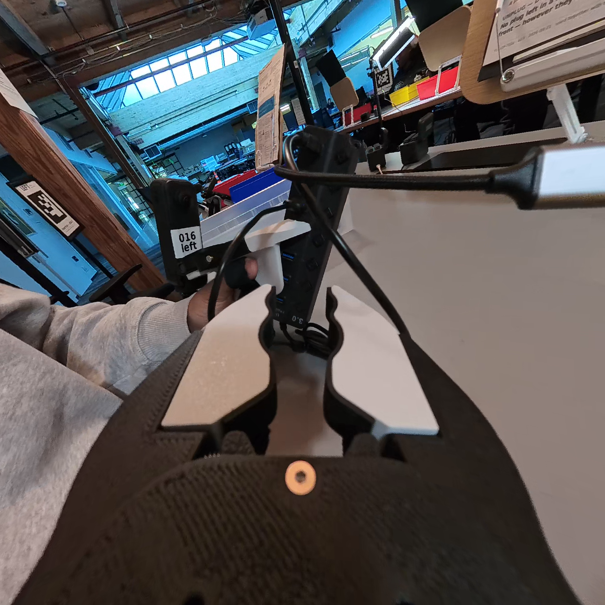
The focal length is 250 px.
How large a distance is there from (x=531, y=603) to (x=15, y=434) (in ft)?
1.04

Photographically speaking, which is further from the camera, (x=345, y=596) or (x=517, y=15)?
(x=517, y=15)

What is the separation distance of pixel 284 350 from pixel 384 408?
0.22 m

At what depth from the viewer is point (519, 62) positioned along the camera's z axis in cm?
28.0

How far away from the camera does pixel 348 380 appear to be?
0.250 feet

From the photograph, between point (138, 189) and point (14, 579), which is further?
point (138, 189)

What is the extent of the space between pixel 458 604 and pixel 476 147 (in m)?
0.76

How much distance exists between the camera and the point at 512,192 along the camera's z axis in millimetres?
78

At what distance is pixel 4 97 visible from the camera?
1.20 m

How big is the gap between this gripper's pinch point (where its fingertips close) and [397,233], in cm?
30.7

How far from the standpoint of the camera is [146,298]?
0.32 m

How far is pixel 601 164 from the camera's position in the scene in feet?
0.22

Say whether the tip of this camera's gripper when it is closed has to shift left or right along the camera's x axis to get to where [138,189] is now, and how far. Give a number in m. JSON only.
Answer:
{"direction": "left", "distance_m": 1.426}

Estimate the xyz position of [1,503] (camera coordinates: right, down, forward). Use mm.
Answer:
(-208, 139, 176)

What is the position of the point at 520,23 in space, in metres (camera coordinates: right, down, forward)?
(0.234, -0.299, 0.272)

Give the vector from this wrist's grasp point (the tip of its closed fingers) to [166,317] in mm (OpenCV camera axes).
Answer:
(-156, 24, 147)

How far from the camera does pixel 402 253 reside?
13.66 inches

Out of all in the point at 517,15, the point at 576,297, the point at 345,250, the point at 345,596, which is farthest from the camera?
the point at 517,15

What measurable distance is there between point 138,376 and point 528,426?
14.71 inches

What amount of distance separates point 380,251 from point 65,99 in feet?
24.56

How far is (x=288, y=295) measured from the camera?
9.49 inches

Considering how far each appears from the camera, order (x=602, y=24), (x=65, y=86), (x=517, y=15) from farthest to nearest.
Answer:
(x=65, y=86) > (x=517, y=15) > (x=602, y=24)

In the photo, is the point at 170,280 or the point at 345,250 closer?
the point at 345,250

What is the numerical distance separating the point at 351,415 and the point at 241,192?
3.271 ft

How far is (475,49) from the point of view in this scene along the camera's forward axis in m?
0.32

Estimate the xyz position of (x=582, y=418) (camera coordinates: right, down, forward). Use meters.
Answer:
(0.158, 0.065, 0.143)

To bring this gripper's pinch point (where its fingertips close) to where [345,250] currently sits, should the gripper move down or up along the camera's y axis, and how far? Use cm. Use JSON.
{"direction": "up", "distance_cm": 1.8}
